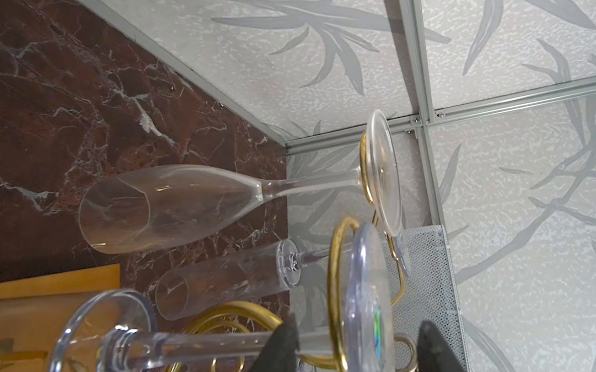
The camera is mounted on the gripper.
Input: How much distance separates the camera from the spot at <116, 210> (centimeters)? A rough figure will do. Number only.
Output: 26
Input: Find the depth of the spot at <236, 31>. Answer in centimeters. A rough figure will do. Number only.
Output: 55
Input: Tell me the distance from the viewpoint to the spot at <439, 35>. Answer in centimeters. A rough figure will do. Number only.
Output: 55
